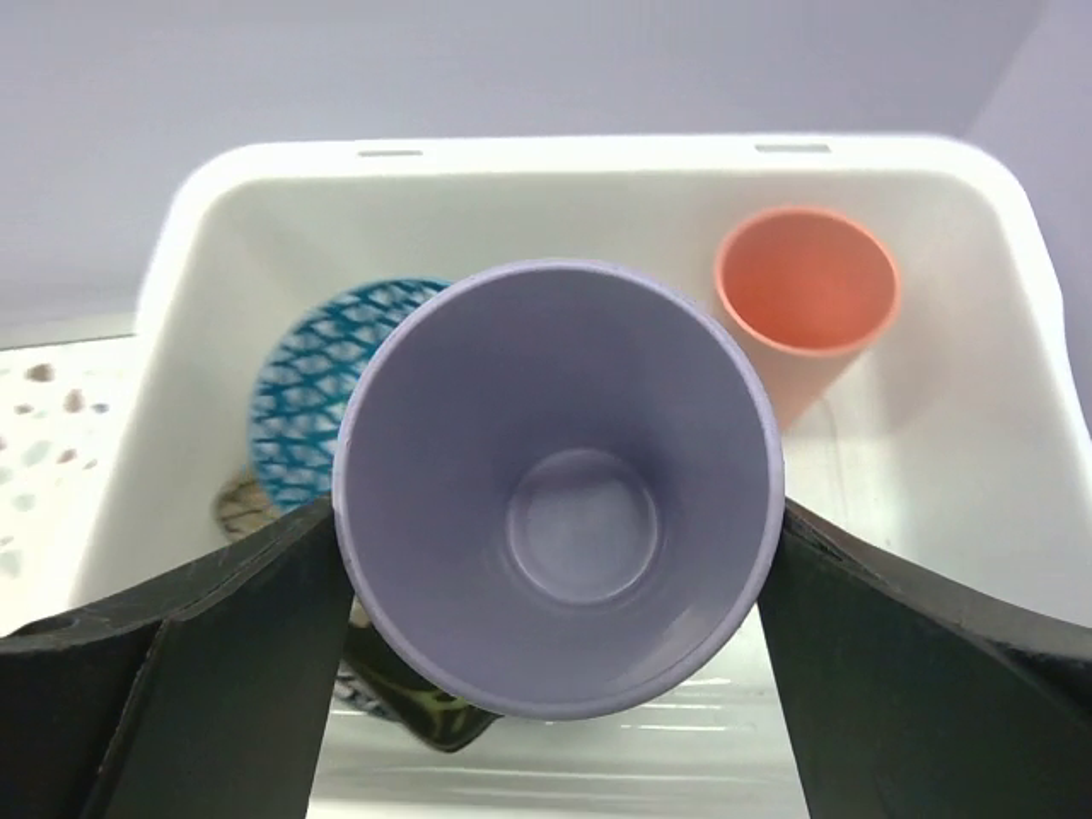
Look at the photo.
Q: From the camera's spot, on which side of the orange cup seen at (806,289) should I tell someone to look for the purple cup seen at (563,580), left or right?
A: Left.
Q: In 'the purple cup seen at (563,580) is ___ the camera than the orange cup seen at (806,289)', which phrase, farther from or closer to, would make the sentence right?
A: Closer to.
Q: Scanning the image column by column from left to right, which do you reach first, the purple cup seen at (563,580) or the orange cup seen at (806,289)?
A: The purple cup.
